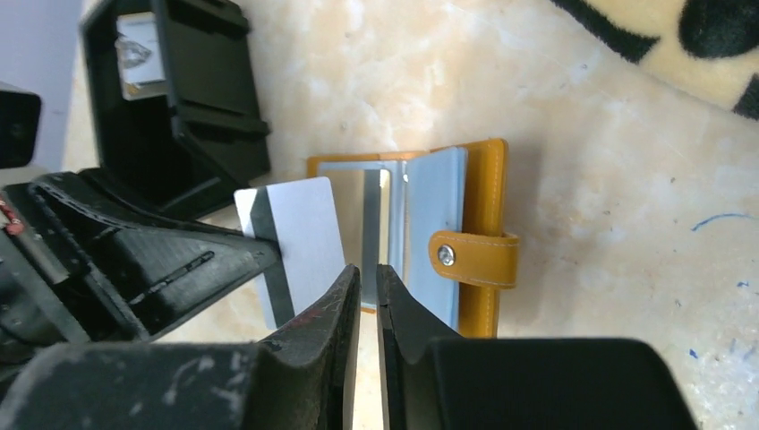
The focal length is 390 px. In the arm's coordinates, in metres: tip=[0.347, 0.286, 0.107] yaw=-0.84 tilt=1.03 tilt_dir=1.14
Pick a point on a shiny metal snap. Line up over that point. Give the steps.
Shiny metal snap: pixel (447, 257)
Going straight down, the gripper lands at: (428, 262)
Offset right in the picture ≈ 0.016 m
Offset up in the picture ≈ 0.004 m
Picture right, in the arm's axes = (cos(yaw), sin(yaw)) = (cos(-0.84), sin(-0.84)) = (0.667, -0.745)
Picture up, in the arm's axes = (-sin(yaw), cos(yaw)) = (0.745, 0.667)
Move = offset right · picture right + offset up · picture up = 0.016 · (0.667, -0.745) + 0.004 · (0.745, 0.667) = (0.014, -0.009) m
New position = tip + move = (0.347, 0.286) + (0.014, -0.009) = (0.361, 0.277) m
Distance to move = √(0.014² + (-0.009)²) = 0.017 m
Lined up before the move (within 0.02 m)? 0.017 < 0.02, so yes
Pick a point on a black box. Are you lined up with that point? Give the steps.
Black box: pixel (180, 139)
Going straight down, the gripper lands at: (428, 262)
Offset right in the picture ≈ -0.150 m
Offset up in the picture ≈ 0.073 m
Picture right, in the arm's axes = (cos(yaw), sin(yaw)) = (cos(-0.84), sin(-0.84)) = (0.667, -0.745)
Picture up, in the arm's axes = (-sin(yaw), cos(yaw)) = (0.745, 0.667)
Move = offset right · picture right + offset up · picture up = -0.150 · (0.667, -0.745) + 0.073 · (0.745, 0.667) = (-0.046, 0.160) m
New position = tip + move = (0.347, 0.286) + (-0.046, 0.160) = (0.301, 0.446) m
Distance to move = √((-0.046)² + 0.160²) = 0.166 m
Lined up (within 0.02 m)? 0.166 ≥ 0.02, so no
